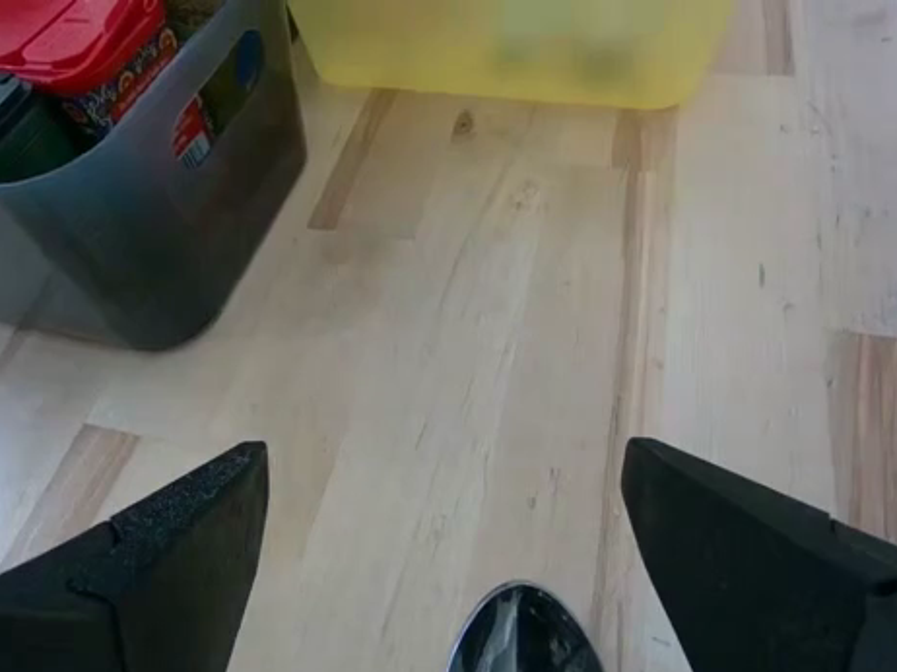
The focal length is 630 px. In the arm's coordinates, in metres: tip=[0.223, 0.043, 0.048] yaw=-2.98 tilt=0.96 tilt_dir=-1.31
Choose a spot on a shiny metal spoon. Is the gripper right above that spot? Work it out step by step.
Shiny metal spoon: at (525, 653)
Where the gripper would land: (466, 570)
Error right in the picture: about 0.011 m
Error up in the picture: about -0.023 m
Picture right, in the arm's axes = (cos(yaw), sin(yaw)) = (cos(-2.98), sin(-2.98)) = (-0.987, -0.161)
Picture up, in the arm's axes = (-sin(yaw), cos(yaw)) = (0.161, -0.987)
Move = error right * picture right + error up * picture up = 0.011 * (-0.987, -0.161) + (-0.023) * (0.161, -0.987) = (-0.015, 0.021) m
Target = tip + move = (0.223, 0.043) + (-0.015, 0.021) = (0.208, 0.064) m
Length of the move = sqrt((-0.015)^2 + 0.021^2) = 0.026 m
Lined up (within 0.02 m)? 0.026 >= 0.02, so no
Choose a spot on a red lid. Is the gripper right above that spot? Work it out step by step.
Red lid: at (63, 41)
Where the gripper would land: (466, 570)
Error right in the picture: about -0.099 m
Error up in the picture: about 0.125 m
Picture right, in the arm's axes = (cos(yaw), sin(yaw)) = (cos(-2.98), sin(-2.98)) = (-0.987, -0.161)
Picture up, in the arm's axes = (-sin(yaw), cos(yaw)) = (0.161, -0.987)
Move = error right * picture right + error up * picture up = -0.099 * (-0.987, -0.161) + 0.125 * (0.161, -0.987) = (0.118, -0.107) m
Target = tip + move = (0.223, 0.043) + (0.118, -0.107) = (0.341, -0.064) m
Length of the move = sqrt(0.118^2 + (-0.107)^2) = 0.159 m
Lined up (within 0.02 m)? 0.159 >= 0.02, so no
